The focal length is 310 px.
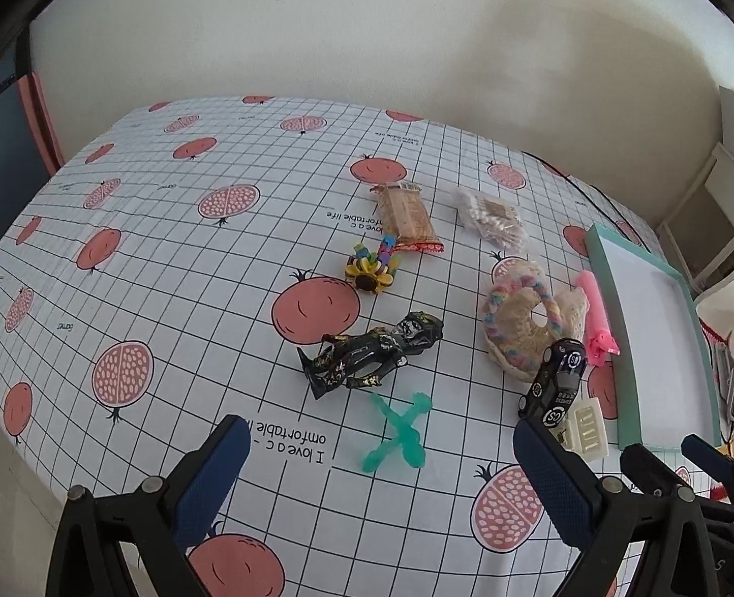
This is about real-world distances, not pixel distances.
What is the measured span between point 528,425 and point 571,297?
166mm

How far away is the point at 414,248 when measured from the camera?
0.284 meters

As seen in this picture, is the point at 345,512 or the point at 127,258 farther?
the point at 127,258

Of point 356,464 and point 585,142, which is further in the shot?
point 585,142

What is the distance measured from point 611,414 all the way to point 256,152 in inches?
20.68

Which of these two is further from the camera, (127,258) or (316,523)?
(127,258)

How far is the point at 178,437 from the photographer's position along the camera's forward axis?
17.9 centimetres

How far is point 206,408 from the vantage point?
195 mm

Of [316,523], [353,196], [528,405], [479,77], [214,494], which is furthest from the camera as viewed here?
[479,77]

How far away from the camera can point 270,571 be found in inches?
5.34

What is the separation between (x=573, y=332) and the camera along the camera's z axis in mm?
191

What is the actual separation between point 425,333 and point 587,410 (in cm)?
14.9

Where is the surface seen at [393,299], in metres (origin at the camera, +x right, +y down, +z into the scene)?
(0.022, 0.001, 0.263)

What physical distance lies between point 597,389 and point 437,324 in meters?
0.183

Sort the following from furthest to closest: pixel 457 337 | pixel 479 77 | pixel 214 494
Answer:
pixel 479 77 → pixel 457 337 → pixel 214 494

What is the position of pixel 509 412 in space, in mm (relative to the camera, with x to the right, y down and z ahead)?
(112, 87, 215)

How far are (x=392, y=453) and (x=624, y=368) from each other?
9.61 inches

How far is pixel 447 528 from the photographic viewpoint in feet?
0.534

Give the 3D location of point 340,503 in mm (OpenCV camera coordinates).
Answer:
(-19, 131, 170)

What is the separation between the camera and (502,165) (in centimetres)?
43.7

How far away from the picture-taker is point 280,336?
0.234m

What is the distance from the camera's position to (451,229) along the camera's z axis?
32.5cm

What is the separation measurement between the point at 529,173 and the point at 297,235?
39.4 centimetres
